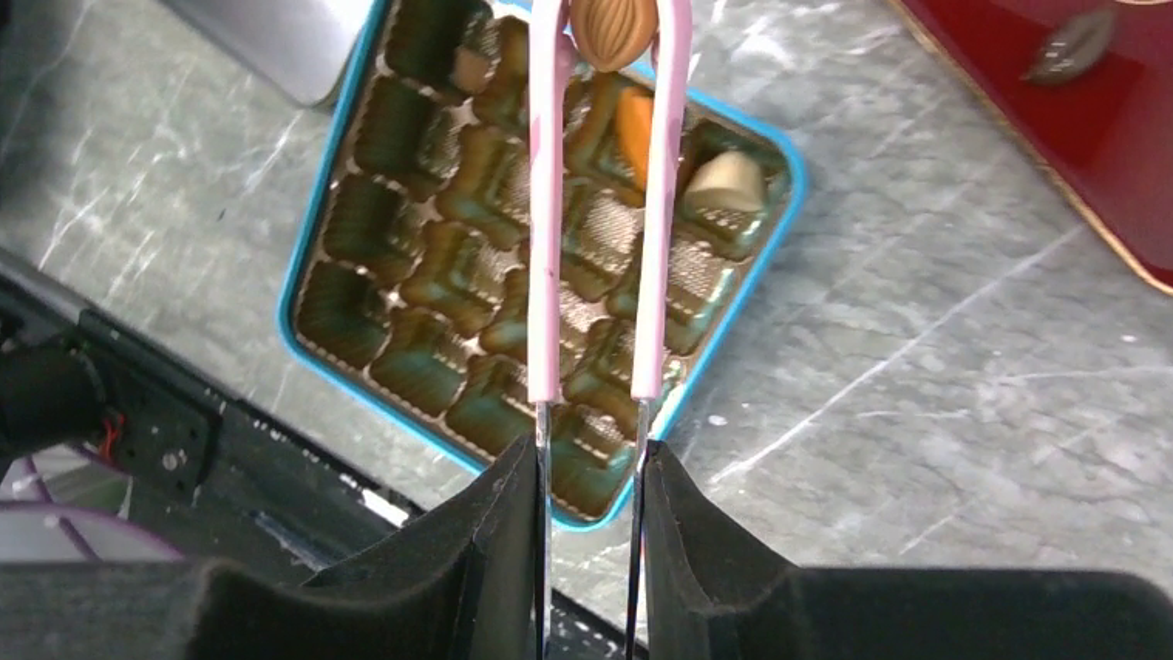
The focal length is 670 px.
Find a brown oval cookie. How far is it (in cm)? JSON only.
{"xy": [617, 30], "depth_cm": 14.1}
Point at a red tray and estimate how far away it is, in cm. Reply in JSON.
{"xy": [1172, 155], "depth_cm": 24.8}
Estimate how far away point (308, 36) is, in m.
0.33
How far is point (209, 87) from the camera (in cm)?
35.5
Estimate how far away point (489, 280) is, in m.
0.33
